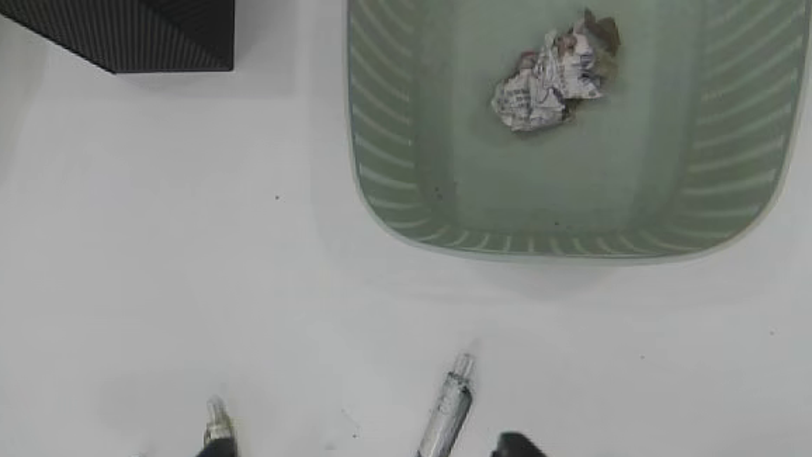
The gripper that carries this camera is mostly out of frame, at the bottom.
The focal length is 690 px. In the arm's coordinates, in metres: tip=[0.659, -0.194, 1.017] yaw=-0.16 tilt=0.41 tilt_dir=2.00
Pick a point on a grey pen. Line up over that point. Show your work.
Grey pen: at (455, 400)
Where the gripper would land: (457, 321)
Offset right in the image ~ 0.000 m
Offset up in the image ~ -0.037 m
Image right, in the arm's axes = (cos(yaw), sin(yaw)) = (cos(-0.16), sin(-0.16)) = (0.987, -0.159)
Image up, in the arm's axes = (-sin(yaw), cos(yaw)) = (0.159, 0.987)
Move = offset right * image right + offset up * image up = 0.000 * (0.987, -0.159) + (-0.037) * (0.159, 0.987) = (-0.006, -0.037) m
New position = tip + move = (0.659, -0.194) + (-0.006, -0.037) = (0.653, -0.231) m
Length of the move = sqrt((-0.006)**2 + (-0.037)**2) = 0.037 m
Lined up before moving (within 0.02 m)? 0.037 >= 0.02, so no
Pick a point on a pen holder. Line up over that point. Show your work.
Pen holder: at (128, 35)
Where the gripper would land: (457, 321)
Offset right in the image ~ -0.142 m
Offset up in the image ~ 0.130 m
Image right, in the arm's axes = (cos(yaw), sin(yaw)) = (cos(-0.16), sin(-0.16)) = (0.987, -0.159)
Image up, in the arm's axes = (-sin(yaw), cos(yaw)) = (0.159, 0.987)
Move = offset right * image right + offset up * image up = -0.142 * (0.987, -0.159) + 0.130 * (0.159, 0.987) = (-0.119, 0.151) m
New position = tip + move = (0.659, -0.194) + (-0.119, 0.151) = (0.540, -0.043) m
Length of the move = sqrt((-0.119)**2 + 0.151**2) = 0.192 m
Lined up before moving (within 0.02 m)? 0.192 >= 0.02, so no
